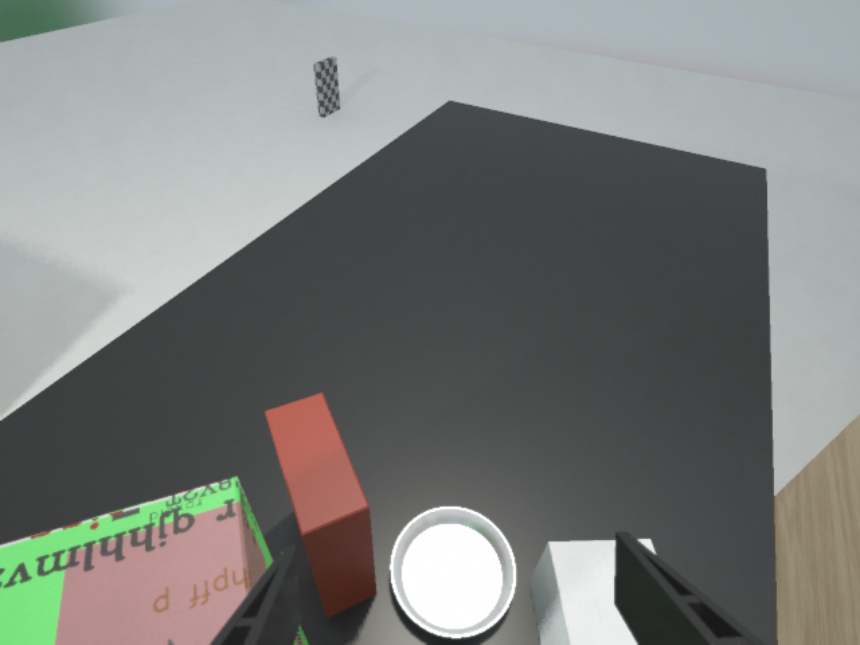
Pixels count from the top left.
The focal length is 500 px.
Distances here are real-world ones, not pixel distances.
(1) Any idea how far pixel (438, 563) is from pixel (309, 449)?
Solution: 12.7 cm
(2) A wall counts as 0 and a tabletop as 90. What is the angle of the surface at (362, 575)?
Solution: 0°
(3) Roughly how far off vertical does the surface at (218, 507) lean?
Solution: 90°
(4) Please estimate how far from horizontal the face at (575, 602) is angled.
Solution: 0°
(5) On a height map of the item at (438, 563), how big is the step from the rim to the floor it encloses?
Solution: 1.0 cm
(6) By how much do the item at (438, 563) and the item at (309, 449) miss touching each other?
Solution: 0.9 cm
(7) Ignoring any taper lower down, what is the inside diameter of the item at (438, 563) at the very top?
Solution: 7.2 cm
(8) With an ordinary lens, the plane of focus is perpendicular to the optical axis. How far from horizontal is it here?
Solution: 47°
